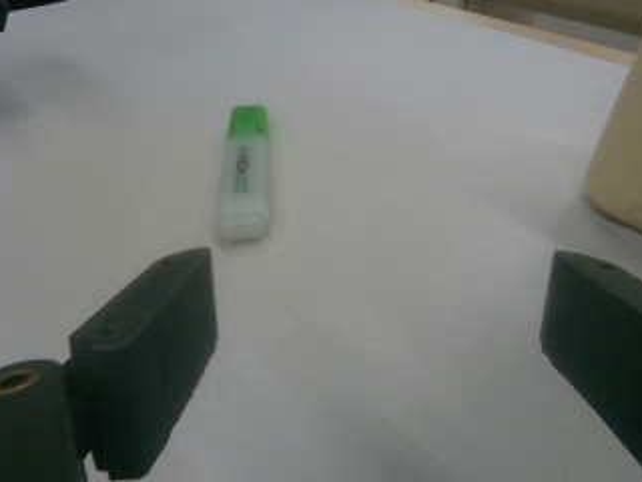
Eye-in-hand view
[INFO] measured distance the brass-coloured insert located at (13, 380) to pixel (508, 63) (millimetres): 397
[INFO] measured distance pixel (187, 39) to pixel (442, 79) (millimetres): 243
[INFO] measured distance pixel (558, 215) to pixel (149, 121) (millimetres): 267
